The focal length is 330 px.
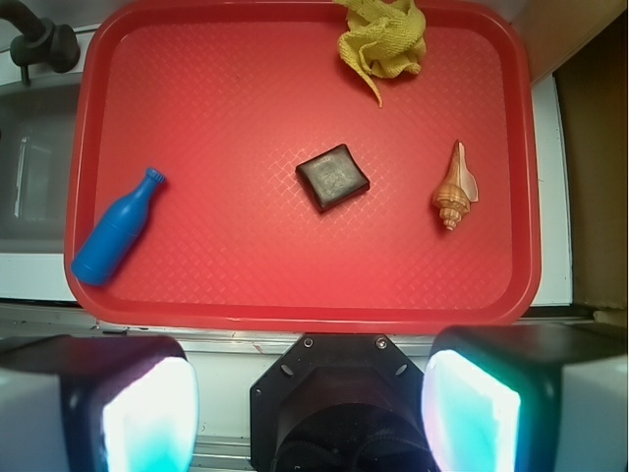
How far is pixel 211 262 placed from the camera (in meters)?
0.304

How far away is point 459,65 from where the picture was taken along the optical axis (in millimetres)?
317

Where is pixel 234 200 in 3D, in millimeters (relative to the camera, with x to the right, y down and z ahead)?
(-61, -39, 309)

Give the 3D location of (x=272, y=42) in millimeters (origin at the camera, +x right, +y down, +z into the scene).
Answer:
(-26, -200, 320)

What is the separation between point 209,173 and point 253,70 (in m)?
0.113

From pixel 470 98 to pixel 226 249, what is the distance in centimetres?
28.4

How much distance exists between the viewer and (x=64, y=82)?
1.085 ft

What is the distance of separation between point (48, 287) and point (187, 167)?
191mm

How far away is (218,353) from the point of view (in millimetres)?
302

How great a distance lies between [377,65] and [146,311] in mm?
319

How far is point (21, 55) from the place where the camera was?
0.974 ft

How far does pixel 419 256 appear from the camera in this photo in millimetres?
304

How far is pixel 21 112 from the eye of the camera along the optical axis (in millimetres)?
330

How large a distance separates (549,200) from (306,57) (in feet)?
0.934

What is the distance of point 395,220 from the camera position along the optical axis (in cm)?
30.7

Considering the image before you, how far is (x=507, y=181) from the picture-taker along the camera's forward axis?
30.9 cm

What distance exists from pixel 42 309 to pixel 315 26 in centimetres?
40.5

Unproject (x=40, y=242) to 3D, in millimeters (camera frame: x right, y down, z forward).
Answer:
(-268, 2, 320)
